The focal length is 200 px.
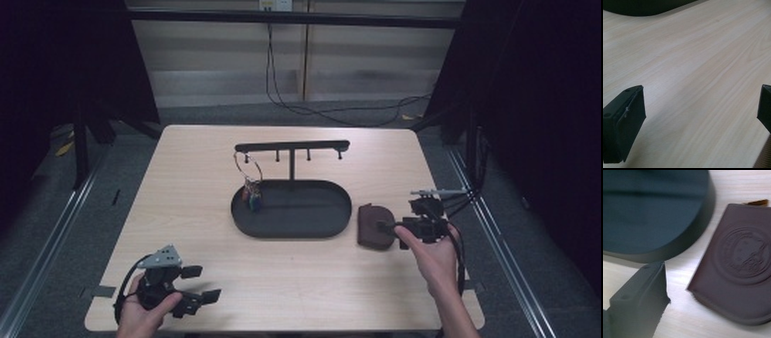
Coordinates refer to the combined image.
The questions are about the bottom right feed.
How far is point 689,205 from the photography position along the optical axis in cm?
24.0

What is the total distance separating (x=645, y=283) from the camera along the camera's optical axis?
0.082m

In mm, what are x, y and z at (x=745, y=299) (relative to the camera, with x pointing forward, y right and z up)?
(152, 47, -36)

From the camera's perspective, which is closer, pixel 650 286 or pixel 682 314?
pixel 650 286

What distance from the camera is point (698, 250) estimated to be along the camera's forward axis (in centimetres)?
21.6

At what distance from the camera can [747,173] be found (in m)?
0.229

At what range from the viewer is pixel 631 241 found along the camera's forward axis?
0.254 meters

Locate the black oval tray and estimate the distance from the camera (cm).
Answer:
(700, 220), 20.5 cm

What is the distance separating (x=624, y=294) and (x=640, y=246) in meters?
0.177

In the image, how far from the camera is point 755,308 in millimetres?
147

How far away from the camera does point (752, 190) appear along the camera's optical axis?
219 mm

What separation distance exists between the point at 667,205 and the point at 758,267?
14.6cm

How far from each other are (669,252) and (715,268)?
0.196ft

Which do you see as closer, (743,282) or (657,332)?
(743,282)

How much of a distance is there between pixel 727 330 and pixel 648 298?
0.120 metres

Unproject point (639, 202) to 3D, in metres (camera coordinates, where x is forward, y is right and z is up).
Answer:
(0.274, -0.061, 0.068)

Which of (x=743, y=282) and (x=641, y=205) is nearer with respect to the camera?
(x=743, y=282)

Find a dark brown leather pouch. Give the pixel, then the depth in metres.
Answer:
[753, 261], 0.161 metres

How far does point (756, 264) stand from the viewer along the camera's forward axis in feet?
0.525
